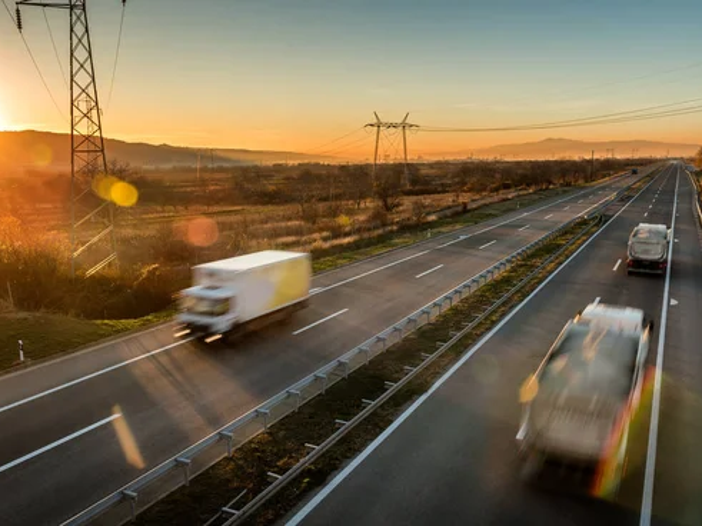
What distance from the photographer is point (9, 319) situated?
57.2ft

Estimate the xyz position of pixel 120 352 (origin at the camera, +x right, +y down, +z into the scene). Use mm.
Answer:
(-7781, 3019, 16111)

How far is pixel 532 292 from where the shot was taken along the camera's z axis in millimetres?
23004

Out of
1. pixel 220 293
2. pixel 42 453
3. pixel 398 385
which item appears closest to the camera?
pixel 42 453

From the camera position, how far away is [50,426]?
11.4 m

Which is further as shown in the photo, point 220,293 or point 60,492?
point 220,293

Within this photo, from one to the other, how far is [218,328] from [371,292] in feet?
31.6

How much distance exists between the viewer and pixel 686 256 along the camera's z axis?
32.0 m

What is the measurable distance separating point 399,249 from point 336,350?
20394mm

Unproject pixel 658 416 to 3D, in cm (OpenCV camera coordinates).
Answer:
(743, 372, 1192)

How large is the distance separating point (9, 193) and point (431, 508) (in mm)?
83739

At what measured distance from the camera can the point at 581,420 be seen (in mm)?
8643

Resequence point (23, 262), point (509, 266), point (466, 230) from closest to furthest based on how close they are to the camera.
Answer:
point (23, 262) < point (509, 266) < point (466, 230)

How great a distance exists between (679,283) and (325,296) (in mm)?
18040

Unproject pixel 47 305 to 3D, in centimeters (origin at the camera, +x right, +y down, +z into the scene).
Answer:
(-1456, 203, 2279)

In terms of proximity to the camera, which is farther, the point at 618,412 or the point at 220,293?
the point at 220,293

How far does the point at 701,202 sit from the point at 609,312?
68.1 metres

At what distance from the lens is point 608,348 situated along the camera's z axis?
1034 centimetres

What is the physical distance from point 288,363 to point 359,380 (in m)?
2.74

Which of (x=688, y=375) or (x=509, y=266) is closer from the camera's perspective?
(x=688, y=375)

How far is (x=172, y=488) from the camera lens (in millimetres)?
9132

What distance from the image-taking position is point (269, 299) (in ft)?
58.5

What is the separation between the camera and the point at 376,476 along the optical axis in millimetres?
9346
